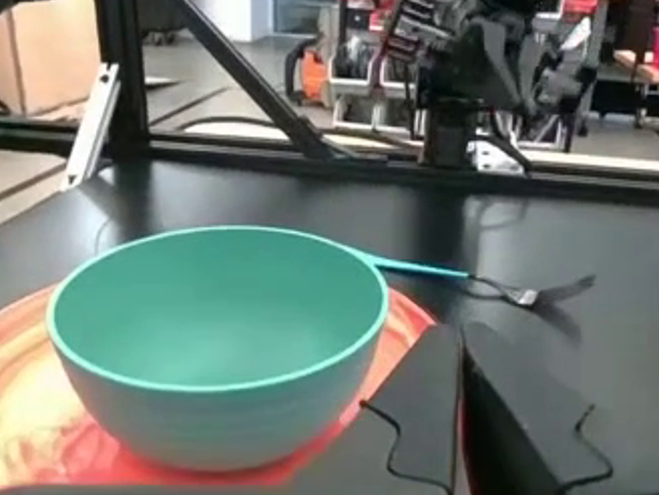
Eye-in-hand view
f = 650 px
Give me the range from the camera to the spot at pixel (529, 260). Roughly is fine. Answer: roughly 51 centimeters
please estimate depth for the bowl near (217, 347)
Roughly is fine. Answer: roughly 35 centimeters
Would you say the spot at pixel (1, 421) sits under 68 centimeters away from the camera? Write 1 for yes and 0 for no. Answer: 1
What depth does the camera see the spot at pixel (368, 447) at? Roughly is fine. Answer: roughly 6 centimeters
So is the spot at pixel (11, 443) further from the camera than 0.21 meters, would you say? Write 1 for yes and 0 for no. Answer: 1
